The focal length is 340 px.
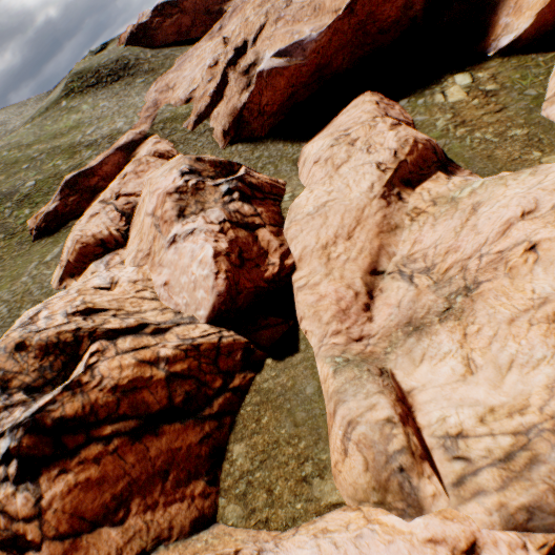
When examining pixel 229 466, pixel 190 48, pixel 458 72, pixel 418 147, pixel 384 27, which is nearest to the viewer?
pixel 229 466

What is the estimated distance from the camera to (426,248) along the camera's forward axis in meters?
18.2

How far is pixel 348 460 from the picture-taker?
44.9 feet

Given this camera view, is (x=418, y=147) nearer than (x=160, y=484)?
No

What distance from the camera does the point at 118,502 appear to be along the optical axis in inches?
528

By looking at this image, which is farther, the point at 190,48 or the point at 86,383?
the point at 190,48

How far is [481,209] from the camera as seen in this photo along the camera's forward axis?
1628cm

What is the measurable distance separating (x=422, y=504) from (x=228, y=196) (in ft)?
63.3

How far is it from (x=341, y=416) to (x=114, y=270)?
65.2ft

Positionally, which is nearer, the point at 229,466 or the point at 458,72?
the point at 229,466

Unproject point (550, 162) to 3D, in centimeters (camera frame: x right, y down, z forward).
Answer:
(1742, -735, 2203)

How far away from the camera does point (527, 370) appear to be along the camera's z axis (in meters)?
12.7

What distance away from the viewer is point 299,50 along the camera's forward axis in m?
32.4

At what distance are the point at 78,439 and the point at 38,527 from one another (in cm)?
303

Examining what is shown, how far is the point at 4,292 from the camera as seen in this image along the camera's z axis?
28.6 metres

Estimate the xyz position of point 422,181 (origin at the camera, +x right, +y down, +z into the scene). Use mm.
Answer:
(9158, -6098, 21663)

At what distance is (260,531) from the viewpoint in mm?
13797

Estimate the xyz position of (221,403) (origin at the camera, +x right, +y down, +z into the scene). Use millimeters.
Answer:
(-2861, 6364, 16904)

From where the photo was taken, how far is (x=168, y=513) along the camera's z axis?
13.9 m

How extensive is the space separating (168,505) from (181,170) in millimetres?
20460

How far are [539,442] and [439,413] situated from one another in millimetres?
3170

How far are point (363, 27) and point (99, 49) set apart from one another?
72718 mm

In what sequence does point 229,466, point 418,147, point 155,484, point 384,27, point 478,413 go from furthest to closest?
1. point 384,27
2. point 418,147
3. point 229,466
4. point 155,484
5. point 478,413
